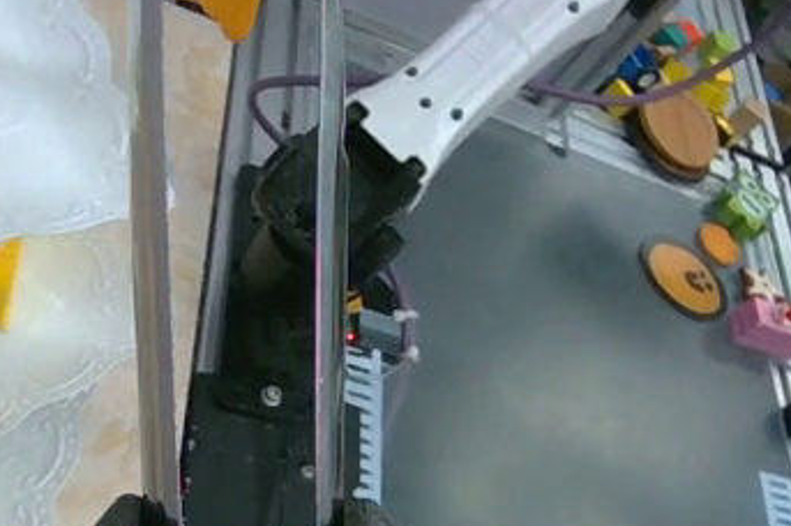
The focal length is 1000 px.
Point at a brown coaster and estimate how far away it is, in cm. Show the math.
Pixel: (688, 289)
Edge pixels: (650, 245), (720, 315)
Size in the image = sqrt((720 - 650)**2 + (315 - 245)**2) = 99 px
Real size ~ 8.5 cm
Depth = focal length * real size / size in the image = 1000 * 8.5 / 99 = 85.9 cm
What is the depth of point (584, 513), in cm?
69.9
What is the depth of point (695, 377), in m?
0.815
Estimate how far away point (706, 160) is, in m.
0.934
